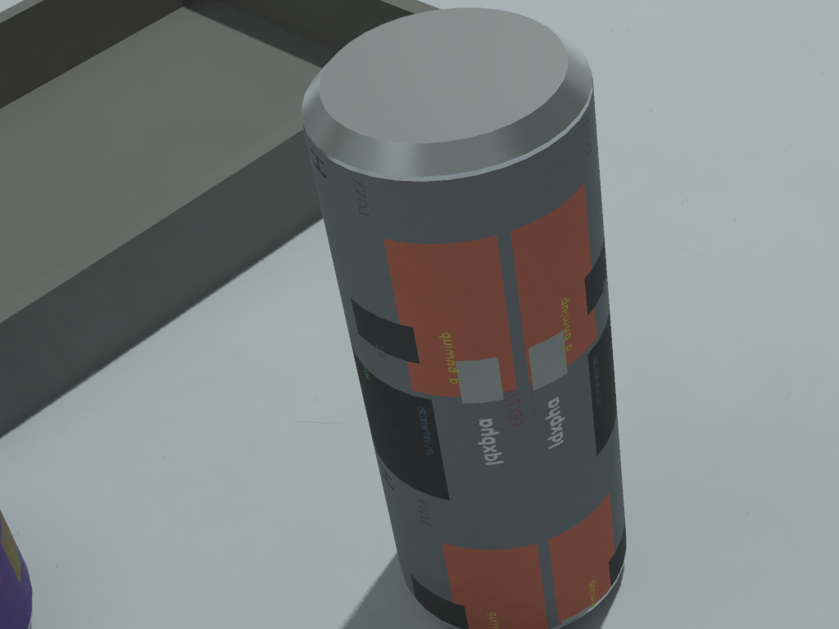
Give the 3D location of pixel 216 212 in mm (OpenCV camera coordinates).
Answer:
(-59, -30, 441)

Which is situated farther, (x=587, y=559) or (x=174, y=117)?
(x=174, y=117)

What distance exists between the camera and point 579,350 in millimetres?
293

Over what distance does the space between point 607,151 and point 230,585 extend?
19.3 centimetres

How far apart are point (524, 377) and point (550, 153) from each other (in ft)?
0.157

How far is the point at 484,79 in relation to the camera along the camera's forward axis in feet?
0.884

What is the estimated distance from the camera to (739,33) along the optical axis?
20.50 inches

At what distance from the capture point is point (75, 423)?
416 millimetres

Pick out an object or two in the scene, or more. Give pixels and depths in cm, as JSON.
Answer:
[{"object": "can", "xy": [478, 307], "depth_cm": 27.5}]

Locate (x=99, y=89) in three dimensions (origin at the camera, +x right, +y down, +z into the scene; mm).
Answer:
(-114, -80, 545)

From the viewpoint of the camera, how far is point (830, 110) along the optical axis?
18.87 inches

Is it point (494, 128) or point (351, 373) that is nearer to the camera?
point (494, 128)

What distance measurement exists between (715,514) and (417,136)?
5.78 inches

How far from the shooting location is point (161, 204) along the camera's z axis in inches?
17.05

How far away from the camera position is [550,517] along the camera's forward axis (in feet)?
1.031

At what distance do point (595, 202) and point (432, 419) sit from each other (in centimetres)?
5.3

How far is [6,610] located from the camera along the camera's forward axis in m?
0.345

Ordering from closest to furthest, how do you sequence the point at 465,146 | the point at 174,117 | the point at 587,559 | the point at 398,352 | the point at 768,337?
1. the point at 465,146
2. the point at 398,352
3. the point at 587,559
4. the point at 768,337
5. the point at 174,117
